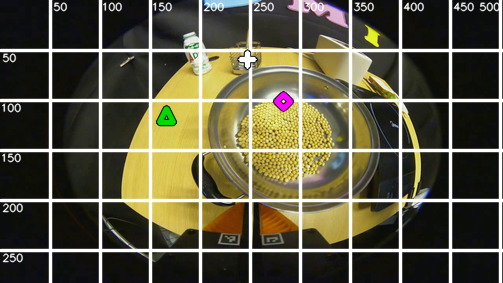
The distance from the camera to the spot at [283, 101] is twenty-five centimetres.
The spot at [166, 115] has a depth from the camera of twenty-seven centimetres.
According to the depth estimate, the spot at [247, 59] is twenty-seven centimetres from the camera.
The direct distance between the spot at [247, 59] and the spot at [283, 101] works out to eighteen centimetres.
